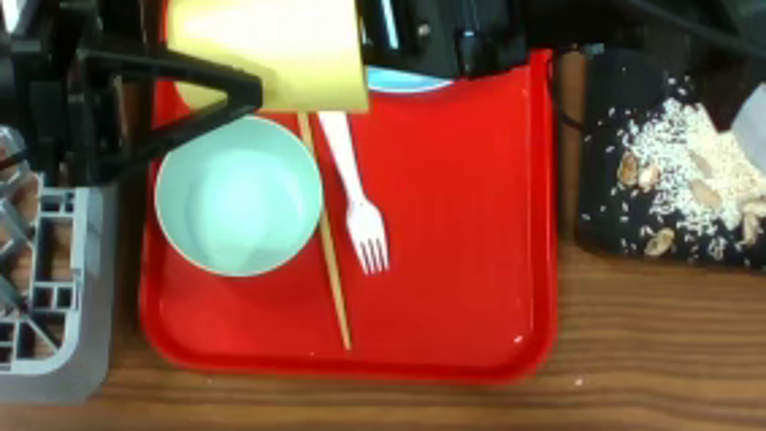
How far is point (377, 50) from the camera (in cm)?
57.7
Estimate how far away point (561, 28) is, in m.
0.558
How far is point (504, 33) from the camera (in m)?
0.530
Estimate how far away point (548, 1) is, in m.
0.550
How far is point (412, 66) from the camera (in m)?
0.570
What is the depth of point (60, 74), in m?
0.553
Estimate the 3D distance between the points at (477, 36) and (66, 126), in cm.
18.0
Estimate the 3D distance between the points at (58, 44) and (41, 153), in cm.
5.2
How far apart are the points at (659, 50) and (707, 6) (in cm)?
3.0
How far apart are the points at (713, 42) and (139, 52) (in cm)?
22.7
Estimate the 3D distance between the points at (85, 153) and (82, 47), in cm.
4.6
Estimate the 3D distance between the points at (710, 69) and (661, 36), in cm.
2.4
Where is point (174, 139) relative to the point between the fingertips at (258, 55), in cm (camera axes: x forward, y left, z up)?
-3.4, 3.5, -3.8
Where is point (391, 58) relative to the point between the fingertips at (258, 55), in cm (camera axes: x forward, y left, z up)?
2.0, -6.1, 0.0
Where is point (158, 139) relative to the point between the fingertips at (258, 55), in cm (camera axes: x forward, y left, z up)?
-3.7, 4.1, -3.8
